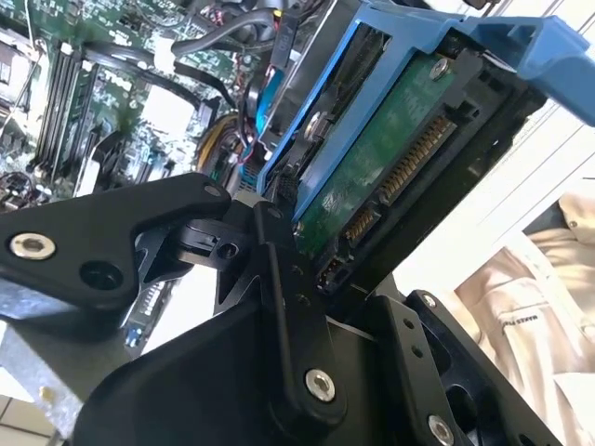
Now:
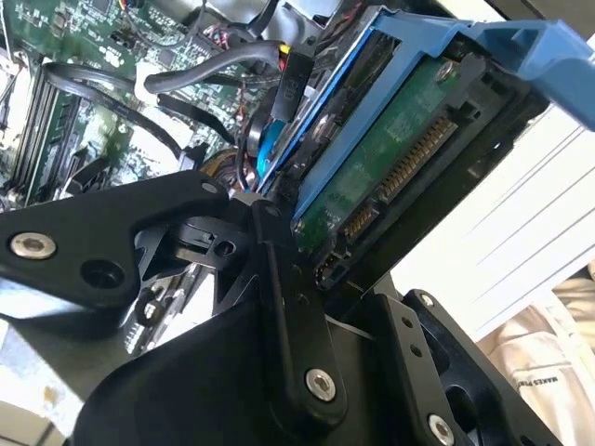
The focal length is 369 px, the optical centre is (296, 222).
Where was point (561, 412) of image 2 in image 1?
[540, 344]
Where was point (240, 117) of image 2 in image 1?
[237, 87]
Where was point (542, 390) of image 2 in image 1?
[524, 328]
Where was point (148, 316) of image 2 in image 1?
hidden
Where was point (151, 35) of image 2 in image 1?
[154, 18]
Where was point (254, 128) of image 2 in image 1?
[252, 90]
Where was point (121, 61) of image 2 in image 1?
[129, 43]
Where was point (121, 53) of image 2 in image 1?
[128, 35]
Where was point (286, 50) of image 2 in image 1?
[279, 14]
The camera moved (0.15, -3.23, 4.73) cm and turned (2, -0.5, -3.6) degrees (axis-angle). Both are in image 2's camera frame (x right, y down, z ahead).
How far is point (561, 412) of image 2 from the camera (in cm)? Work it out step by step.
In image 1: (540, 344)
Lens distortion: small
Corrected for the turn = (540, 344) rotated by (-2, 0.5, 3.6) degrees = (539, 375)
Shift in y = 375 - 412 = -37 px
Pixels from centre = 375 - 222 = 153 px
Depth = (focal length * move down - pixels from centre * move ahead) / shift = (369 * (-3.23) - 153 * 4.73) / (-37) = (-1191.87 - 723.69) / (-37) = -1915.56 / (-37) = 51.8 cm
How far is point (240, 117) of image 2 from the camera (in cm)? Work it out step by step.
In image 1: (237, 87)
Lens distortion: small
Corrected for the turn = (237, 87) rotated by (-2, 0.5, 3.6) degrees = (249, 98)
Shift in y = 98 - 117 = -19 px
Pixels from centre = 98 - 222 = -124 px
Depth = (focal length * move down - pixels from centre * move ahead) / shift = (369 * (-3.23) - (-124) * 4.73) / (-19) = (-1191.87 - (-586.52)) / (-19) = -605.35 / (-19) = 31.9 cm
